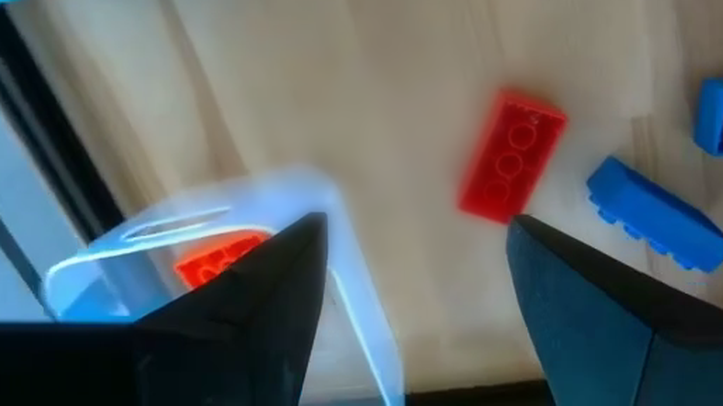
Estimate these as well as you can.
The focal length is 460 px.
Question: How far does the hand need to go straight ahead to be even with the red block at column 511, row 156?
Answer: about 113mm

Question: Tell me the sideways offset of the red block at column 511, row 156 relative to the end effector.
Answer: 51mm right

